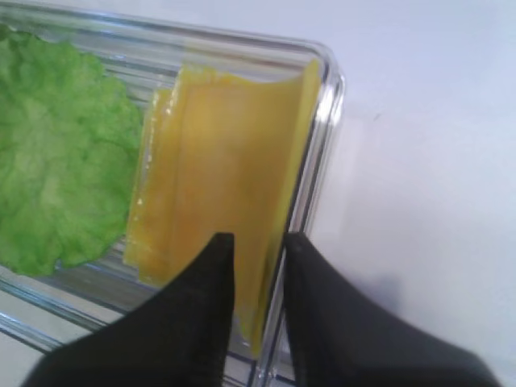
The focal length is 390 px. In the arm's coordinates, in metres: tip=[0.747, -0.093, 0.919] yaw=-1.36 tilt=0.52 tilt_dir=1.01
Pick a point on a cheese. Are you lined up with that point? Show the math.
Cheese: pixel (217, 176)
Spot straight below the gripper: (316, 229)
Error right in the picture ≈ -0.031 m
Error up in the picture ≈ 0.025 m
Picture right, in the arm's axes = (cos(yaw), sin(yaw)) = (cos(-1.36), sin(-1.36)) = (0.209, -0.978)
Picture up, in the arm's axes = (-sin(yaw), cos(yaw)) = (0.978, 0.209)
Move = error right × picture right + error up × picture up = -0.031 × (0.209, -0.978) + 0.025 × (0.978, 0.209) = (0.018, 0.036) m
Target = tip + move = (0.747, -0.093) + (0.018, 0.036) = (0.765, -0.057) m
Length of the move = √(0.018² + 0.036²) = 0.040 m
Lined up (within 0.02 m)? 0.040 ≥ 0.02, so no
